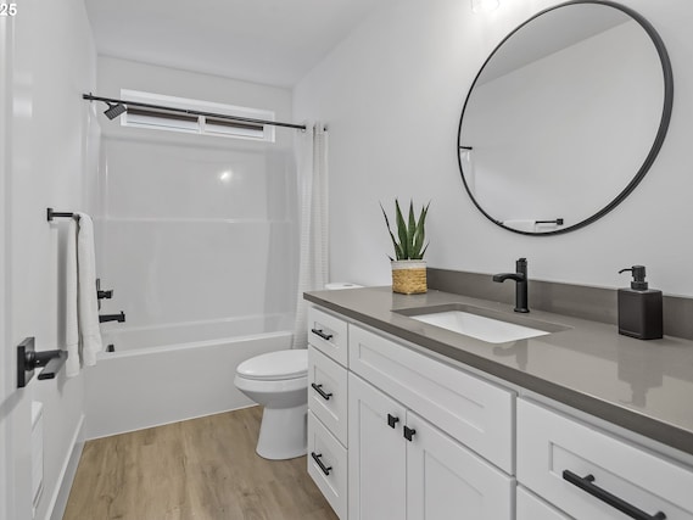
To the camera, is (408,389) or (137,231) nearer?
(408,389)

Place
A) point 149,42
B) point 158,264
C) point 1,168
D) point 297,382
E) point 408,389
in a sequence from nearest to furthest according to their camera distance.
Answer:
point 1,168
point 408,389
point 297,382
point 149,42
point 158,264

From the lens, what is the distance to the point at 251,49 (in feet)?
8.97

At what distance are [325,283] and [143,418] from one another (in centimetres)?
142

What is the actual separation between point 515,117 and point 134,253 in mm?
2813

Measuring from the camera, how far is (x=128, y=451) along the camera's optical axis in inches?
85.7

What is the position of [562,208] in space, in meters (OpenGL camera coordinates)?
(0.70, 0.17, -1.27)

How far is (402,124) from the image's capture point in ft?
6.59

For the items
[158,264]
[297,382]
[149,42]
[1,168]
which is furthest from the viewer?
[158,264]

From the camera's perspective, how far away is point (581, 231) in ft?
3.96

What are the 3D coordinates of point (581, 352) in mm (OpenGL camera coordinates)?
(502, -198, -832)

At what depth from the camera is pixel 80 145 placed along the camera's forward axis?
7.37ft

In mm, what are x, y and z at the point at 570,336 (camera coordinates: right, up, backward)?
(556, -190, -967)

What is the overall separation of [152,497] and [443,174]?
195cm

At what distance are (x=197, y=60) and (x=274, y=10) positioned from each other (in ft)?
3.22

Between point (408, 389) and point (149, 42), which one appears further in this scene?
point (149, 42)

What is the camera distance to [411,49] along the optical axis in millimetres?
1929

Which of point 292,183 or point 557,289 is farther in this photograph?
point 292,183

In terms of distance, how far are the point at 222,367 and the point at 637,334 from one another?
7.70 ft

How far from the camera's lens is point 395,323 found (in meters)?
1.12

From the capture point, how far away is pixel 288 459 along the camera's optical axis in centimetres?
206

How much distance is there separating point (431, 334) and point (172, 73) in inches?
122

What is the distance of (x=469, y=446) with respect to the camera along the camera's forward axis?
0.86 m
